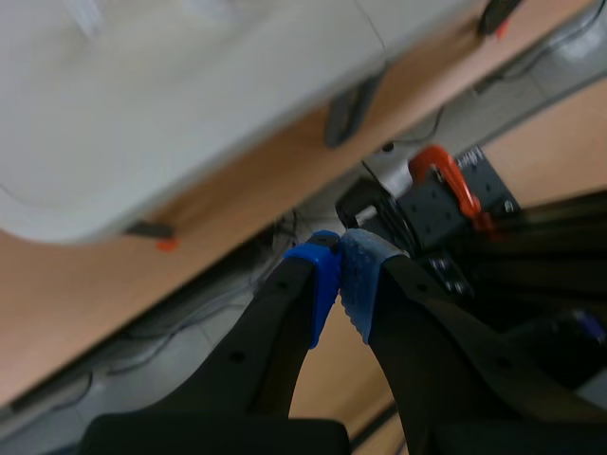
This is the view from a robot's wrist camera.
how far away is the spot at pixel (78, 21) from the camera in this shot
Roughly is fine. 9 inches
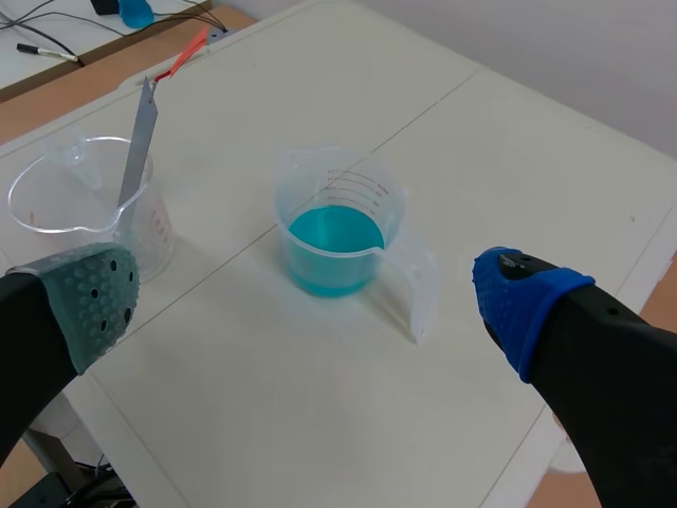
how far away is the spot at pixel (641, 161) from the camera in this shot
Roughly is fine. 18 inches
